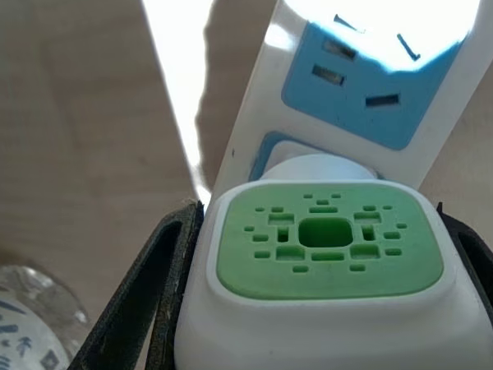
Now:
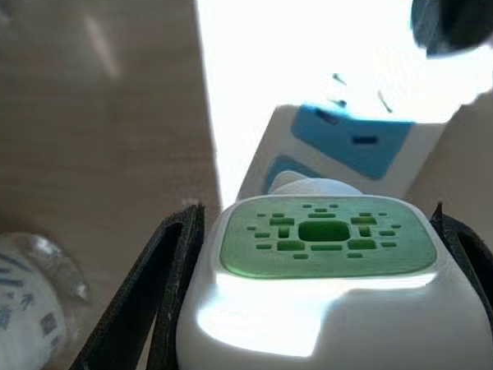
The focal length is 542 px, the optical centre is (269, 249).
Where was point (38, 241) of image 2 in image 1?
[27, 273]
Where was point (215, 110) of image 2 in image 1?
[188, 131]
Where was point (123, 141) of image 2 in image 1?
[95, 168]
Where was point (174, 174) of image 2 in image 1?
[155, 199]
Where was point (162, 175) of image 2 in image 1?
[142, 200]
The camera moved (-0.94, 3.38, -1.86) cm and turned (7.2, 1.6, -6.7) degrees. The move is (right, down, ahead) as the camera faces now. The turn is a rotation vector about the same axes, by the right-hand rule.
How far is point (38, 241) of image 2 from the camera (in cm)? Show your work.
Same point in image 1: (27, 273)
Lens distortion: small
With the camera's turn undone = (27, 273) rotated by (-7.2, -1.6, 6.7) degrees = (1, 312)
Disparity in y = 312 - 241 = 71 px
Pixels from centre = 312 - 249 = 63 px
Depth = (focal length * move down - pixels from centre * move ahead) / disparity = (542 * 3.38 - 63 * (-1.86)) / 71 = (1831.96 - (-117.18)) / 71 = 1949.14 / 71 = 27.5 cm
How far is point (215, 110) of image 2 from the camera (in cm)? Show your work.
Same point in image 1: (188, 131)
Lens distortion: small
With the camera's turn undone = (188, 131) rotated by (-7.2, -1.6, 6.7) degrees = (184, 191)
Disparity in y = 191 - 110 = 81 px
Pixels from centre = 191 - 249 = -58 px
Depth = (focal length * move down - pixels from centre * move ahead) / disparity = (542 * 3.38 - (-58) * (-1.86)) / 81 = (1831.96 - 107.88) / 81 = 1724.08 / 81 = 21.3 cm
